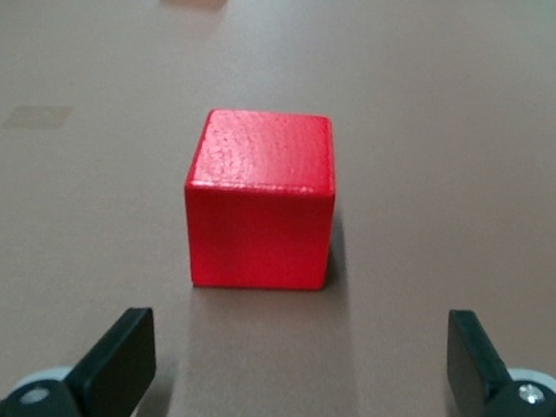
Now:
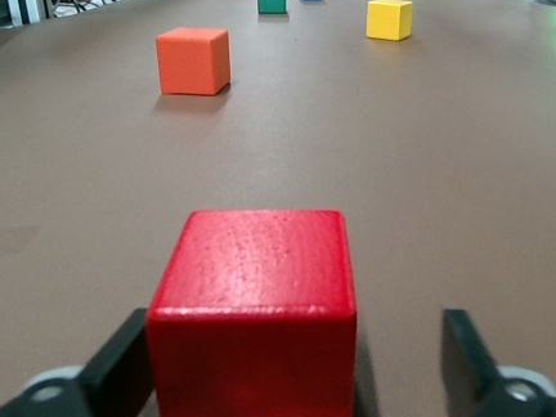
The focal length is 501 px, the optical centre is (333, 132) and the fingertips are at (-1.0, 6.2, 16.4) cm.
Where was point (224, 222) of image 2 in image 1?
[237, 119]
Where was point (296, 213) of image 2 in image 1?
[293, 116]
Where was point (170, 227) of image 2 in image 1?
[184, 118]
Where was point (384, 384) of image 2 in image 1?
[351, 247]
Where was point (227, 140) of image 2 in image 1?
[230, 39]
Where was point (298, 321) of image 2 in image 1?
[292, 197]
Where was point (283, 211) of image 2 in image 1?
[283, 114]
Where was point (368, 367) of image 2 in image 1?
[341, 234]
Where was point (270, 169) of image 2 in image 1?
[269, 70]
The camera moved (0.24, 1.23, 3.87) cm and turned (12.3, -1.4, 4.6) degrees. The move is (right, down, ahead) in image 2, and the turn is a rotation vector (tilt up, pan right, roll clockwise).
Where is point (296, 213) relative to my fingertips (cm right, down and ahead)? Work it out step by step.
Match in image 1: (293, 116)
Lens distortion: small, but the point shifts too little to triangulate reliably
Depth by eye ≈ 14.9 cm
Right of the camera = (x - centre x) * depth / focal length = (296 - 333) * 14.9 / 501 = -1.1 cm
Down from the camera = (y - centre y) * depth / focal length = (213 - 132) * 14.9 / 501 = 2.4 cm
Offset = (right, down, depth) - fingertips = (-1.1, 2.4, 14.9) - (-1.0, 6.2, 16.4) = (-0.1, -3.8, -1.5) cm
Between the fingers? no
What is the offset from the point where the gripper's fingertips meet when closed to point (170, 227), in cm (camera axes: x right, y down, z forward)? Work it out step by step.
Match in image 1: (184, 118)
Lens distortion: small
Corrected for the turn = (184, 118) rotated by (-12.3, 1.4, -4.6) degrees = (198, 238)
Shift in x = 198 - 170 = 28 px
Pixels from centre = 198 - 333 = -135 px
Depth = (focal length * move right - pixels from centre * move ahead) / shift = (501 * 0.24 - (-135) * 3.87) / 28 = (120.24 - (-522.45)) / 28 = 642.69 / 28 = 23.0 cm
Right of the camera = (x - centre x) * depth / focal length = (170 - 333) * 23.0 / 501 = -7.5 cm
Down from the camera = (y - centre y) * depth / focal length = (227 - 132) * 23.0 / 501 = 4.4 cm
Offset = (right, down, depth) - fingertips = (-7.5, 4.4, 23.0) - (-1.0, 6.2, 16.4) = (-6.5, -1.8, 6.6) cm
Between the fingers? no
